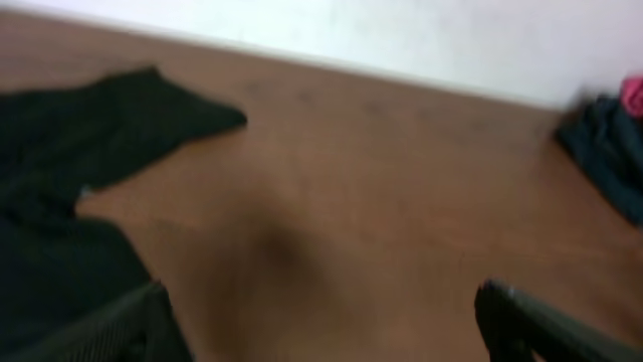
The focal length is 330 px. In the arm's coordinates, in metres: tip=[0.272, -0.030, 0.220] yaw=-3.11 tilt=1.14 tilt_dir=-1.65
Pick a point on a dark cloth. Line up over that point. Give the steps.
Dark cloth: pixel (83, 135)
Spot straight below the gripper: below the picture
Gap right in the picture ≈ -0.225 m
Gap up in the picture ≈ 0.232 m
Picture right, in the arm's axes = (cos(yaw), sin(yaw)) = (cos(-3.11), sin(-3.11)) = (-1.000, -0.032)
Picture up, in the arm's axes = (-sin(yaw), cos(yaw)) = (0.032, -1.000)
Move = gap right × picture right + gap up × picture up = -0.225 × (-1.000, -0.032) + 0.232 × (0.032, -1.000) = (0.232, -0.225) m
New position = tip + move = (0.272, -0.030) + (0.232, -0.225) = (0.504, -0.255) m
Distance to move = √(0.232² + (-0.225)²) = 0.323 m
Lined up before moving (within 0.02 m)? 0.323 ≥ 0.02, so no
